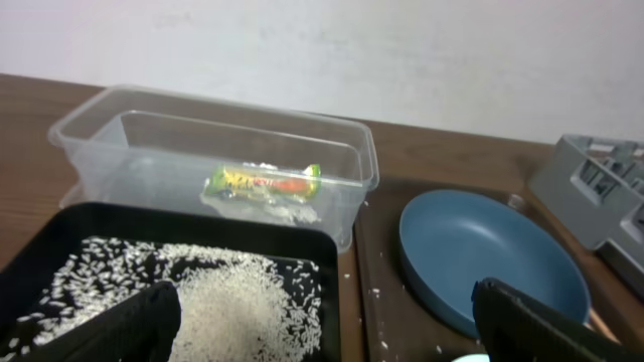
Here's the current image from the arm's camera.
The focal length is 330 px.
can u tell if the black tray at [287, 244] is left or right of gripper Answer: For the black tray at [287, 244], it's left.
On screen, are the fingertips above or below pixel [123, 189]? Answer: The fingertips appear below pixel [123, 189] in the photo.
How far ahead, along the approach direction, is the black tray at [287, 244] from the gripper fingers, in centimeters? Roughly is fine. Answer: Roughly 21 cm ahead of the tips.
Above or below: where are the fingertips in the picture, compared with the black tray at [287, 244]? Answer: In the picture, the fingertips are below the black tray at [287, 244].
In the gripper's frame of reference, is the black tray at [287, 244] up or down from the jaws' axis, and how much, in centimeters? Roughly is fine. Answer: Move 14 cm down.
